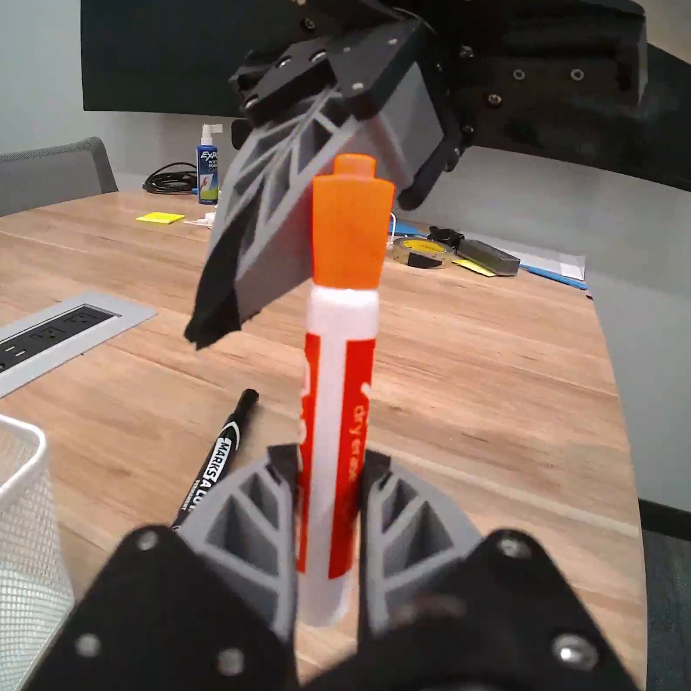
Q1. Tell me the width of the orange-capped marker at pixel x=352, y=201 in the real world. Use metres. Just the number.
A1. 0.016

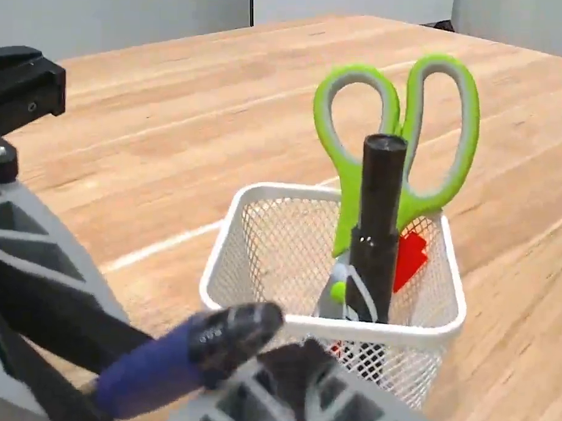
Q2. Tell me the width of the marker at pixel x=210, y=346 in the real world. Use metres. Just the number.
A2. 0.011

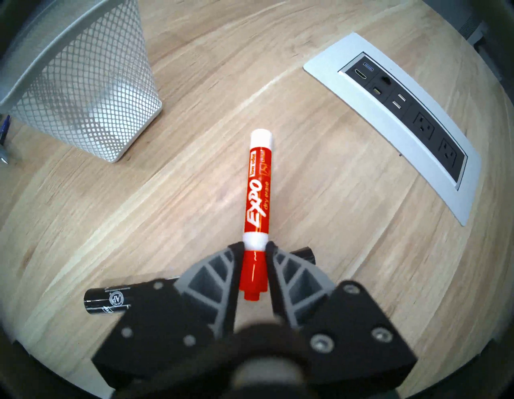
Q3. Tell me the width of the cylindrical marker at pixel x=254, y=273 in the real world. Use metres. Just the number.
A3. 0.016

